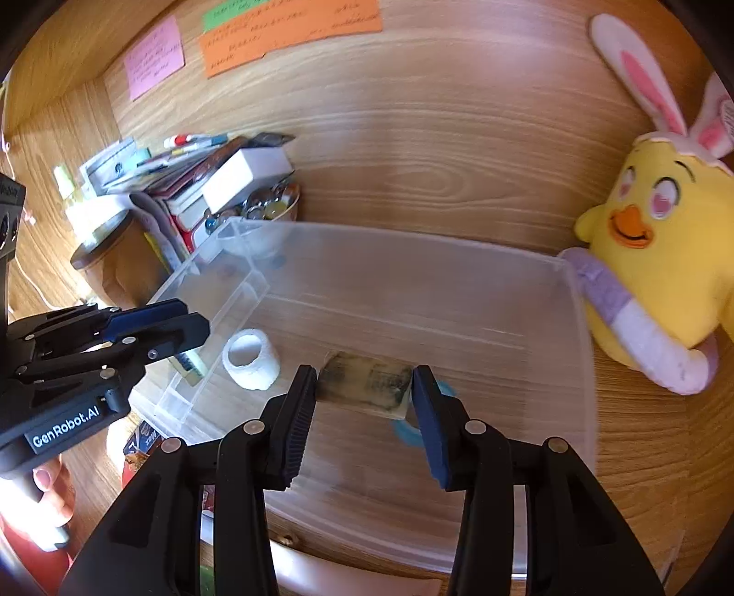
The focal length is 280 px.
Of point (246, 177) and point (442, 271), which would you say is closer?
point (442, 271)

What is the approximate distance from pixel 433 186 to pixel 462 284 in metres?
0.126

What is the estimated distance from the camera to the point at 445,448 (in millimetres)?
69

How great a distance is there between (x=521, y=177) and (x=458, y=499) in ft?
0.851

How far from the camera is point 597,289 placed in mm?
123

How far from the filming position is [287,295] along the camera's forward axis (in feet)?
0.823

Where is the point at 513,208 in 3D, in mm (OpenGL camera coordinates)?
(148, 93, -237)

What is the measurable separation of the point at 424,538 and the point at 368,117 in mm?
321

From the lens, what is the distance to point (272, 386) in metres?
0.191

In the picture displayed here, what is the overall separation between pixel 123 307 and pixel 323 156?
24.7 centimetres

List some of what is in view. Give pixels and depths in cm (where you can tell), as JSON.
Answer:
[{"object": "worn brownish block", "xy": [365, 384], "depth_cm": 11.8}, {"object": "white tape roll", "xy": [251, 360], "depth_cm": 18.6}, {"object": "blue ring", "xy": [406, 431]}]

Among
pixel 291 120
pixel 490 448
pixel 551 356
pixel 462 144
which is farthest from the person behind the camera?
pixel 291 120

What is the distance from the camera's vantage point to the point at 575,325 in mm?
113

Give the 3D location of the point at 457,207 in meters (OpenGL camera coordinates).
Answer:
(0.095, 0.097, -0.259)

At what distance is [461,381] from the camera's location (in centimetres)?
17.7

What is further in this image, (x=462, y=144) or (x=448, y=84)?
(x=462, y=144)

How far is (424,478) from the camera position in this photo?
13.8 centimetres

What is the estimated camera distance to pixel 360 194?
0.285m
